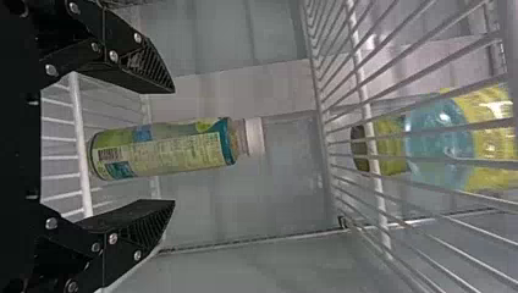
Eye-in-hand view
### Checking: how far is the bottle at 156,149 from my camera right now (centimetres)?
27 centimetres

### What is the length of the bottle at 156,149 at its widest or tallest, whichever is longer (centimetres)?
16 centimetres

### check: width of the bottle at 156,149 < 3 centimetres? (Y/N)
N

